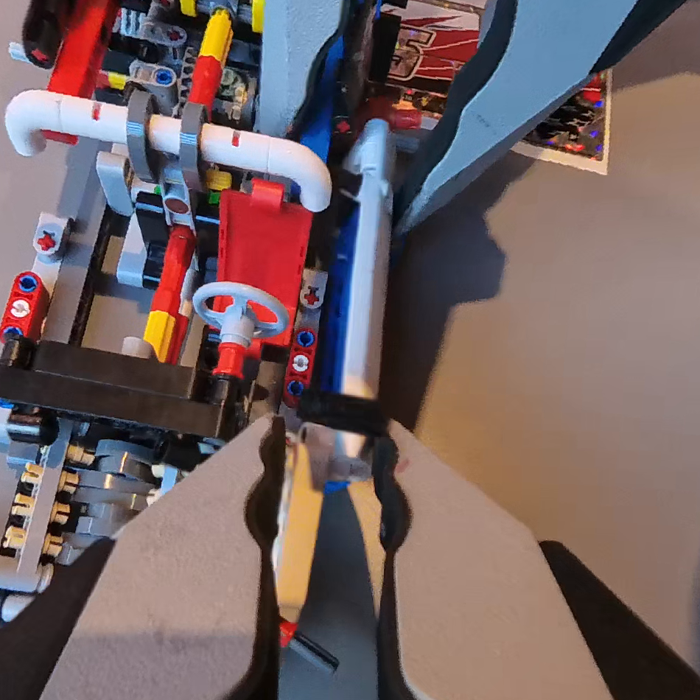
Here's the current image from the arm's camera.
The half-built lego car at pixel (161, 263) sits 0.184 metres from the camera.
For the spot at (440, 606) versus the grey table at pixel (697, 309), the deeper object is the grey table at pixel (697, 309).
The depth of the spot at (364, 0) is 0.187 metres.
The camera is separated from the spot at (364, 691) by 0.159 metres.
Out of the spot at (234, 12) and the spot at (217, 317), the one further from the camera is the spot at (234, 12).
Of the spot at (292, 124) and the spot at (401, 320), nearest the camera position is the spot at (292, 124).
